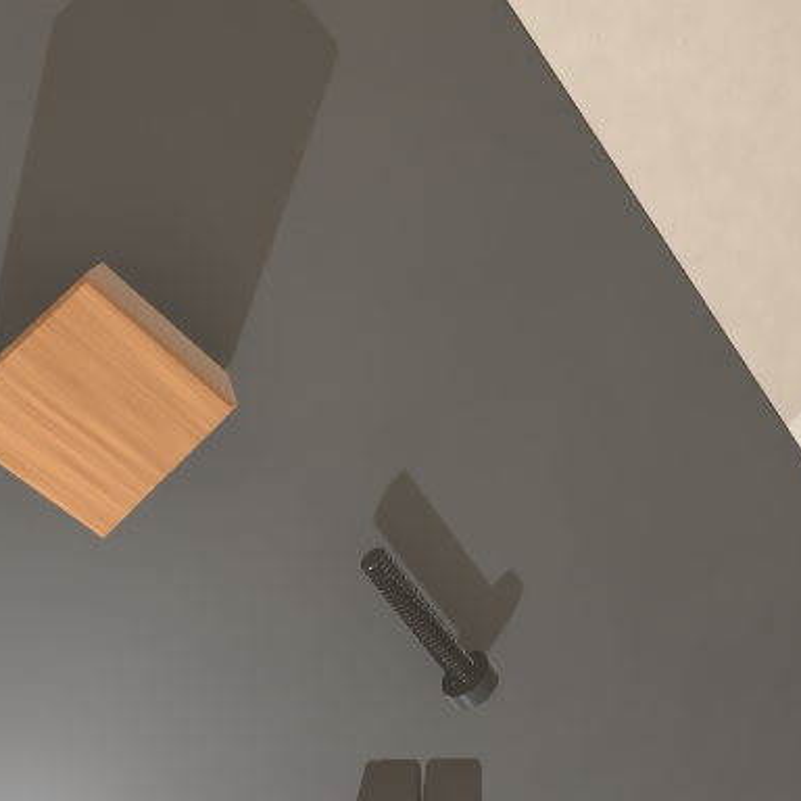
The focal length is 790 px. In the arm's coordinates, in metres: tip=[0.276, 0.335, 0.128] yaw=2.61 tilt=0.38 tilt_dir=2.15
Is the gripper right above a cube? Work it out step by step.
Cube: pixel (94, 401)
Going straight down, the gripper lands at: (304, 508)
Offset right in the picture ≈ -0.051 m
Offset up in the picture ≈ 0.049 m
Picture right, in the arm's axes = (cos(yaw), sin(yaw)) = (cos(2.61), sin(2.61)) = (-0.862, 0.507)
Picture up, in the arm's axes = (-sin(yaw), cos(yaw)) = (-0.507, -0.862)
Move = offset right * picture right + offset up * picture up = -0.051 * (-0.862, 0.507) + 0.049 * (-0.507, -0.862) = (0.019, -0.068) m
New position = tip + move = (0.276, 0.335) + (0.019, -0.068) = (0.295, 0.267) m
Length of the move = sqrt(0.019^2 + (-0.068)^2) = 0.071 m
Lined up (within 0.02 m)? 0.071 >= 0.02, so no
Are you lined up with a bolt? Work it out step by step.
Bolt: pixel (462, 670)
Going straight down, the gripper lands at: (304, 508)
Offset right in the picture ≈ 0.047 m
Offset up in the picture ≈ -0.060 m
Picture right, in the arm's axes = (cos(yaw), sin(yaw)) = (cos(2.61), sin(2.61)) = (-0.862, 0.507)
Picture up, in the arm's axes = (-sin(yaw), cos(yaw)) = (-0.507, -0.862)
Move = offset right * picture right + offset up * picture up = 0.047 * (-0.862, 0.507) + (-0.060) * (-0.507, -0.862) = (-0.010, 0.076) m
New position = tip + move = (0.276, 0.335) + (-0.010, 0.076) = (0.266, 0.411) m
Length of the move = sqrt((-0.010)^2 + 0.076^2) = 0.077 m
Lined up (within 0.02 m)? 0.077 >= 0.02, so no
